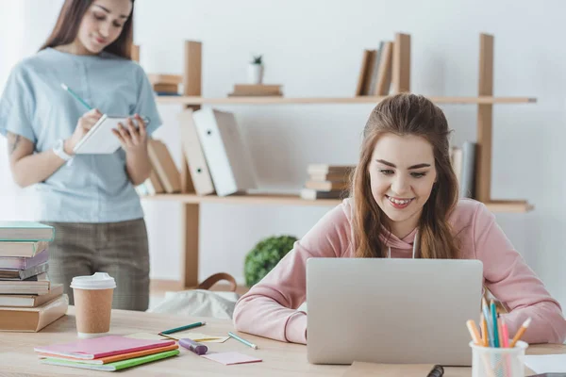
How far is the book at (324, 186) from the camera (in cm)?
327.1
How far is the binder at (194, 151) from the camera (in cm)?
343.8
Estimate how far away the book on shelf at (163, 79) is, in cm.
350.4
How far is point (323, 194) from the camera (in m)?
3.29
